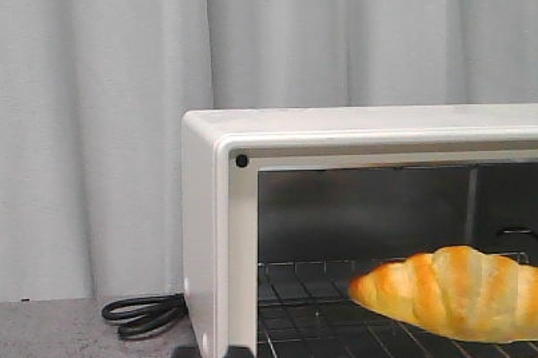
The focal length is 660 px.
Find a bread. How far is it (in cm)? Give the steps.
Position in the image: (458, 293)
Edge pixels: (468, 340), (491, 256)
Size in the image = sqrt((491 - 468)**2 + (340 - 256)**2) = 87 px
Actual size ~ 5.6 cm
Depth = focal length * actual size / size in the image = 660 * 5.6 / 87 = 42.5 cm
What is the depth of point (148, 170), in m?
0.708
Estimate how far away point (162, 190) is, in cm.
70.8
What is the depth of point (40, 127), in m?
0.665
